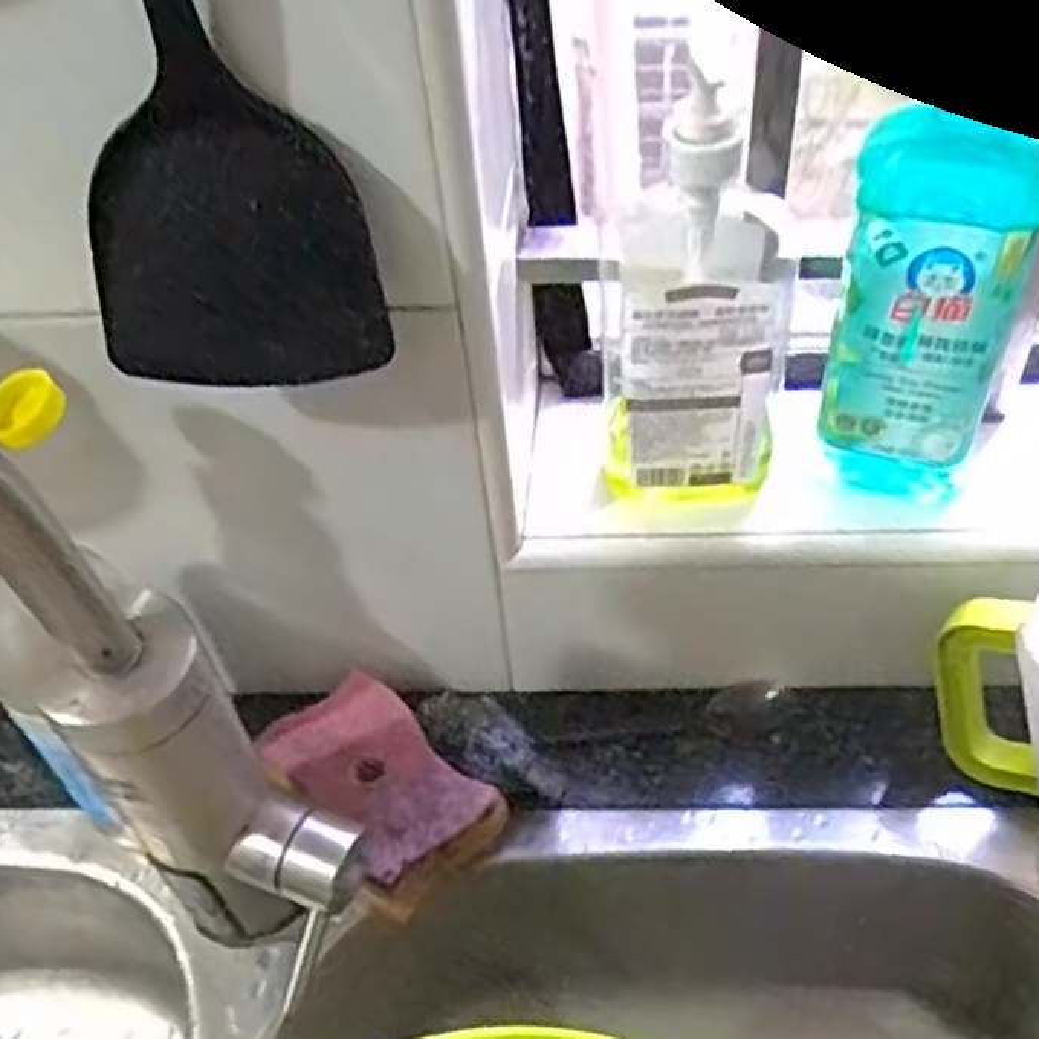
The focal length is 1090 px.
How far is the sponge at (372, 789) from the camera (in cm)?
53.9
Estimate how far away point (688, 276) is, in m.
0.444
